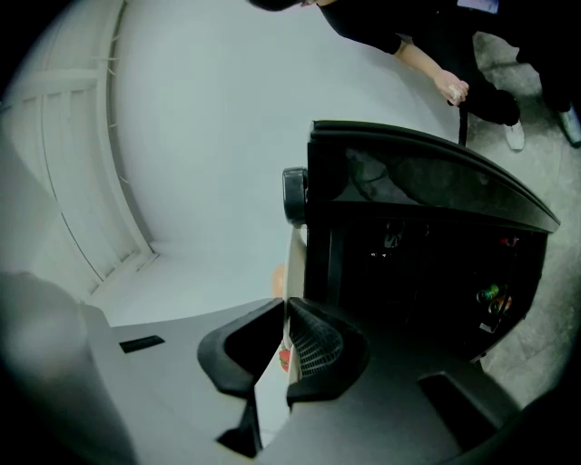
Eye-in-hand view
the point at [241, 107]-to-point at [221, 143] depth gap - 4 inches
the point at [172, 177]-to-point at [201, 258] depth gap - 11 inches
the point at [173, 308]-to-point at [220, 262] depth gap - 14 inches
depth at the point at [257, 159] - 27 inches
